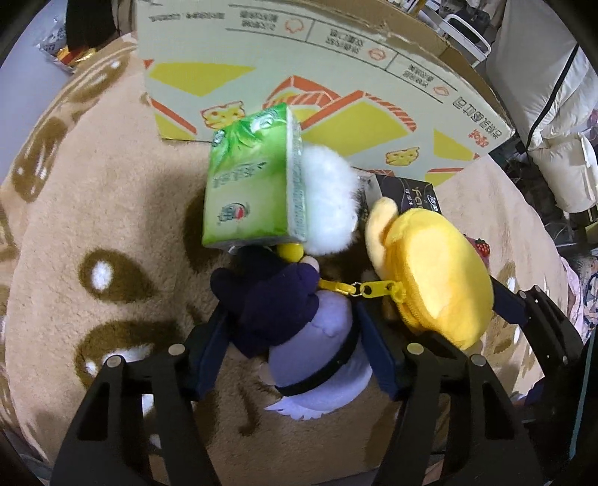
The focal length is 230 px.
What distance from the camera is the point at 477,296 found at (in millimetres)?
84

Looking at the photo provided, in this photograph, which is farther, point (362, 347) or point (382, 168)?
point (382, 168)

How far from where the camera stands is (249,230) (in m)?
0.081

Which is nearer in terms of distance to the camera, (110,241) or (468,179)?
(110,241)

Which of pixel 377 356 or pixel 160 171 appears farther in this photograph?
pixel 160 171

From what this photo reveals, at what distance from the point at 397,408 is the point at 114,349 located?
20.1 cm

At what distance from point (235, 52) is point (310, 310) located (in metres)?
0.115

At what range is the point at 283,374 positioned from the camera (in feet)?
0.270

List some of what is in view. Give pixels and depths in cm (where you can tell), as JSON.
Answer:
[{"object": "white fluffy toy", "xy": [329, 198]}, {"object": "green tissue pack", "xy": [250, 180]}, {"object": "purple plush doll", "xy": [299, 333], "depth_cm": 8.6}]

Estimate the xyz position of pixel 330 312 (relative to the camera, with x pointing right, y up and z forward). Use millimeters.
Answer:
(14, -28, 92)

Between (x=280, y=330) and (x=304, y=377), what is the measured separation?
0.075ft

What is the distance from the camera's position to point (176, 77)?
0.263 feet

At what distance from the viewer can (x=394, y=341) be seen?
7.2 centimetres

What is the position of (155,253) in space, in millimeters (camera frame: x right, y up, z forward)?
(-76, -5, 108)

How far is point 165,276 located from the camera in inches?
4.29

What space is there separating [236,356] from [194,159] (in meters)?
0.117

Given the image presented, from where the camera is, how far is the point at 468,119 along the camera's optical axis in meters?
0.094

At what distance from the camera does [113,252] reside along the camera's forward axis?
0.326 feet
